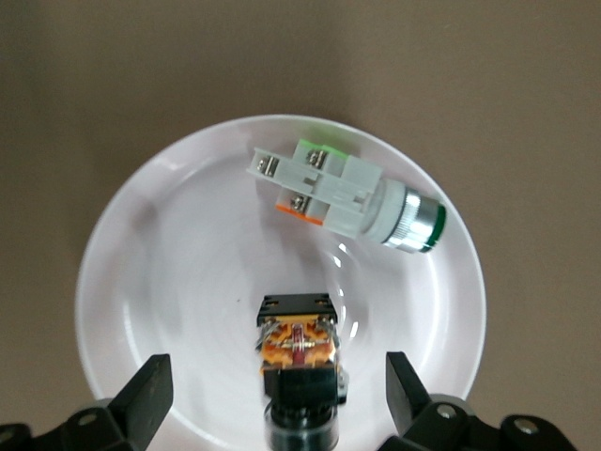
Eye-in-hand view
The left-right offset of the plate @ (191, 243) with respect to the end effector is 42mm to the left.
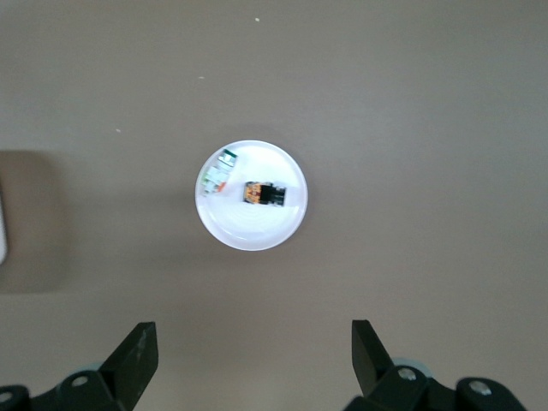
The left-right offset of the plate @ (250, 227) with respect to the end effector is 29mm to the left.
